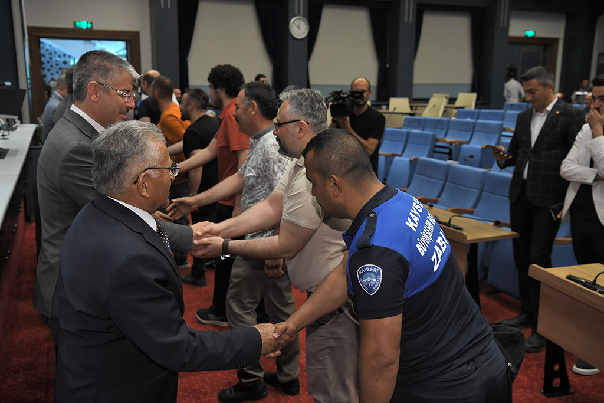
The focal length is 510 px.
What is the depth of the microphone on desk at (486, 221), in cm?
354.7
